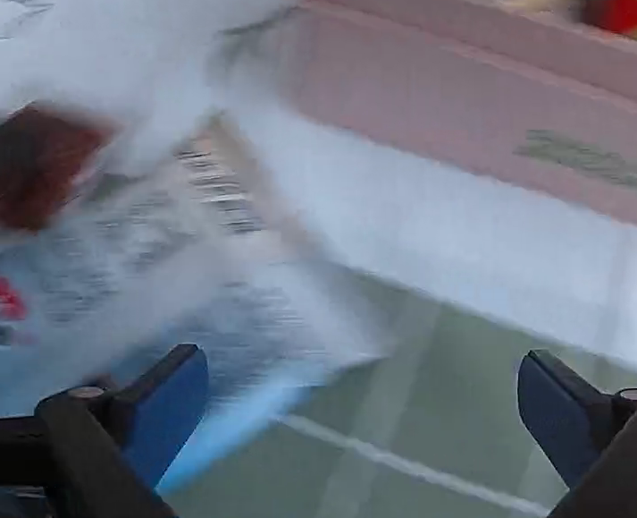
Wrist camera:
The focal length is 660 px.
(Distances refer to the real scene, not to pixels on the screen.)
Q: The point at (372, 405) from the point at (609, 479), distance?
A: 4.2 in
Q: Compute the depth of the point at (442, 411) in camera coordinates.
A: 6.7 in
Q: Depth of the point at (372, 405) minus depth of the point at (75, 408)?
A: 3.2 in
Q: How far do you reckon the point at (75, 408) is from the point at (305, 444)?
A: 3.5 in
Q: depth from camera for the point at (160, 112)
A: 8.8 in
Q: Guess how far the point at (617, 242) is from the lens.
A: 7.6 in
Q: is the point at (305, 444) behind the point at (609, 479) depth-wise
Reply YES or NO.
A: YES
